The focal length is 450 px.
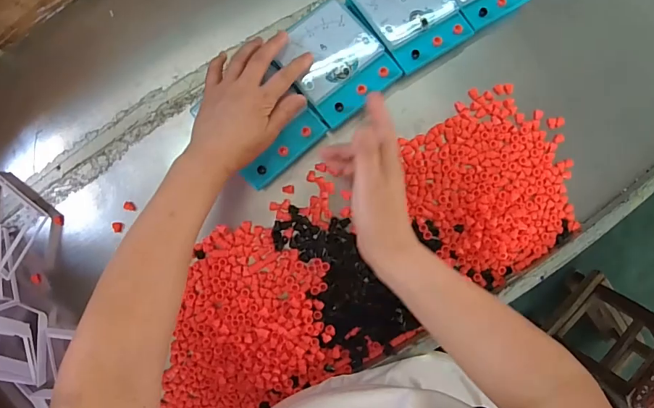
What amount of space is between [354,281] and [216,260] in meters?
0.156

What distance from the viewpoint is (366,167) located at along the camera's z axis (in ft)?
1.197

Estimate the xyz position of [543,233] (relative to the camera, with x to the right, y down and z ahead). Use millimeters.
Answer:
(261, 36, 487)

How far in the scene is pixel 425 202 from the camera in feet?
1.588

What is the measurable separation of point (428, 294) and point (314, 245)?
0.524 ft

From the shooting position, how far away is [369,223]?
0.372 meters

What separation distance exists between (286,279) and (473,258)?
8.37 inches

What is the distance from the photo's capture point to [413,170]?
1.592 feet

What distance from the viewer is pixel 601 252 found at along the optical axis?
127.4cm

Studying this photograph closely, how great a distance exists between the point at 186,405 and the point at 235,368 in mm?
92

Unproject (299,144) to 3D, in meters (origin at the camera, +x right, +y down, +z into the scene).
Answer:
(-0.029, -0.061, 0.456)

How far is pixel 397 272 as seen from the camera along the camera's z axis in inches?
14.77

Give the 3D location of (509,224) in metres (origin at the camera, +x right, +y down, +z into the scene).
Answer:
(0.209, 0.024, 0.480)

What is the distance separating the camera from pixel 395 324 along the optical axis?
1.608 ft

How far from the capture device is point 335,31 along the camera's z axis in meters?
0.450

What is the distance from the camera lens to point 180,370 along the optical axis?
49.1 cm
